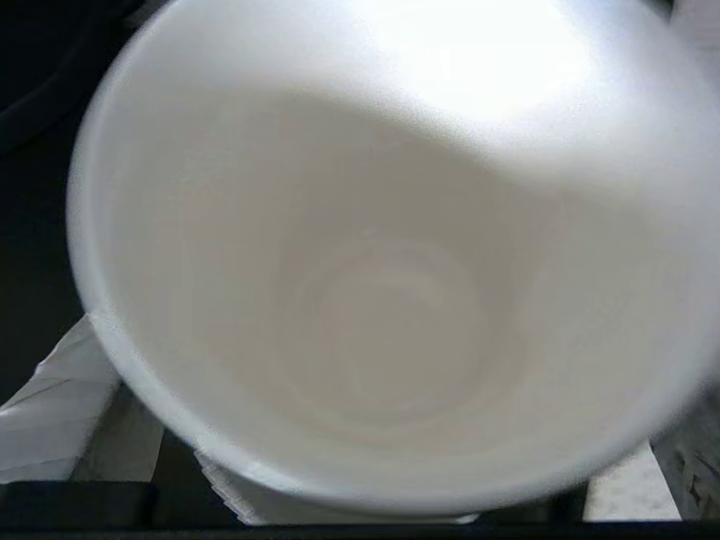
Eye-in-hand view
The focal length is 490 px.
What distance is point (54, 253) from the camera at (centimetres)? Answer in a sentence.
Point (54, 253) sits 15.7 cm from the camera.
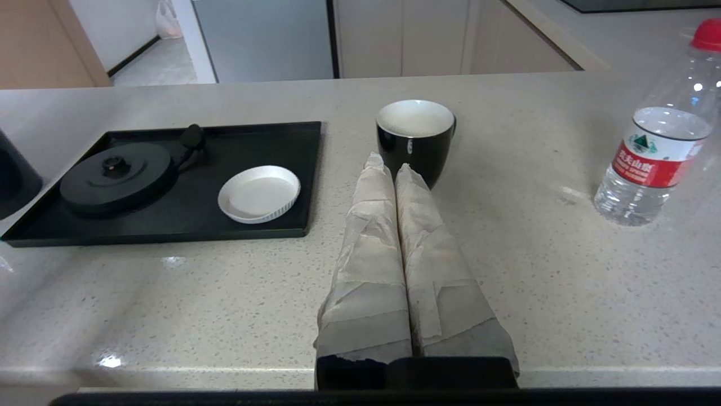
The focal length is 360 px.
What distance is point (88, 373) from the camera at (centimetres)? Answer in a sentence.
Point (88, 373) sits 31.1 cm from the camera.
